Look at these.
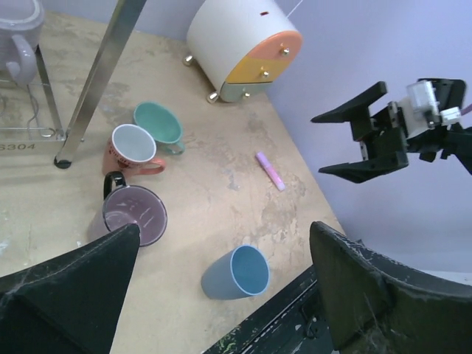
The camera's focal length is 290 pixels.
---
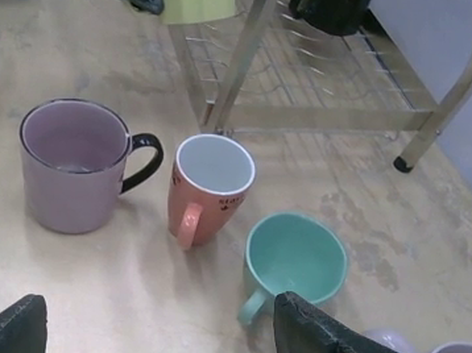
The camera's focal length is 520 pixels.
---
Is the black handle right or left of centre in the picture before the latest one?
left
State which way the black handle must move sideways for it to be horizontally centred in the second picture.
right
